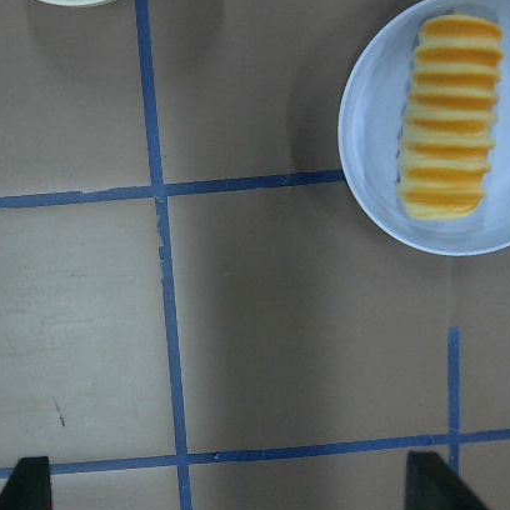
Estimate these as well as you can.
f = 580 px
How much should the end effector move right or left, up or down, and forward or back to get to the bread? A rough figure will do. About 18 cm right, 13 cm up and 27 cm forward.
